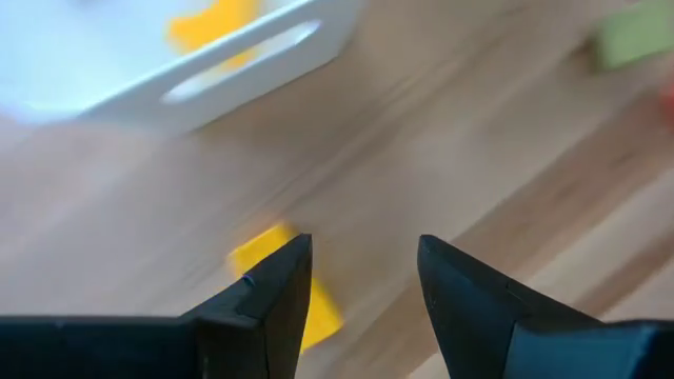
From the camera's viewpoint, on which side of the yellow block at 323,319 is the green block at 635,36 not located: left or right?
left
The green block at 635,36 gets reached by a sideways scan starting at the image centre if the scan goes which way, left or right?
right
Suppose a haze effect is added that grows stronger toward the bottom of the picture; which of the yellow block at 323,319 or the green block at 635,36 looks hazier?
the yellow block
